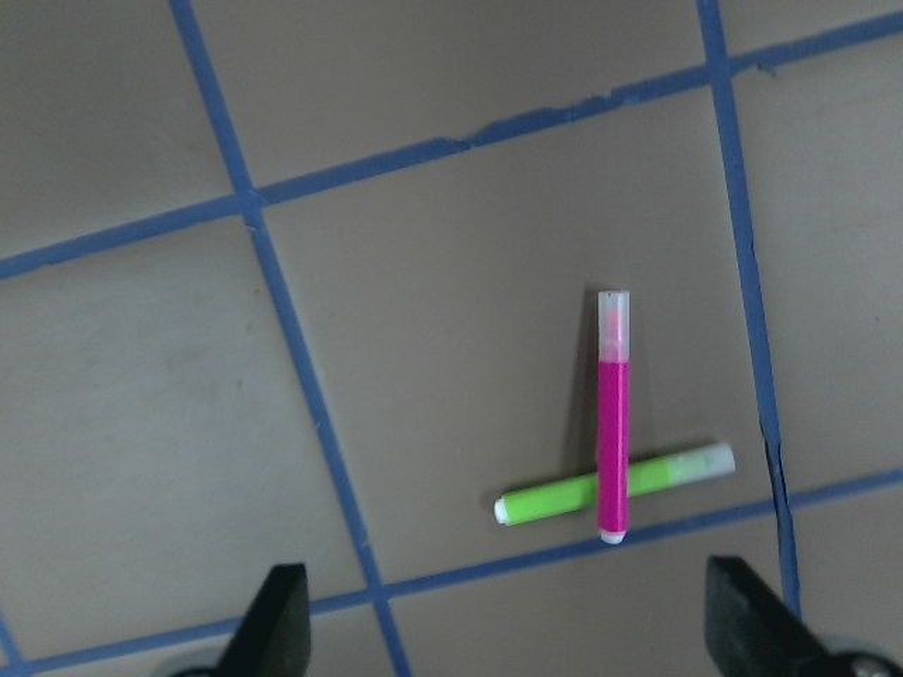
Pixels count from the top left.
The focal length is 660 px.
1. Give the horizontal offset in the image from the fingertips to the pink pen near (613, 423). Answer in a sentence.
In the left-right direction, the pink pen near (613, 423) is displaced from the claw by 0.070 m to the right.
